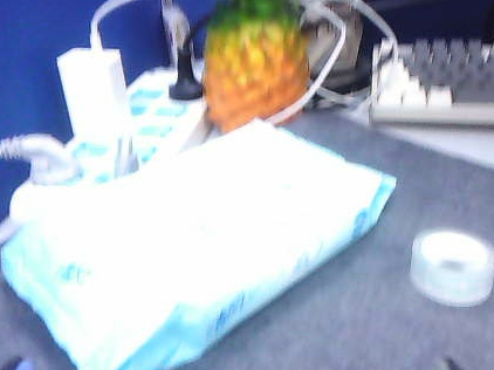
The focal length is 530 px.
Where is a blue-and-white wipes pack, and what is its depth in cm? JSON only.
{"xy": [191, 249], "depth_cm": 26.9}
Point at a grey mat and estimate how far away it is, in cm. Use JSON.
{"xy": [390, 314], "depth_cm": 28.3}
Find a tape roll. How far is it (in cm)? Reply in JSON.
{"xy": [454, 267], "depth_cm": 30.4}
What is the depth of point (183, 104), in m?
0.522
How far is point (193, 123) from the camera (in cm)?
49.1
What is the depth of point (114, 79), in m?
0.445
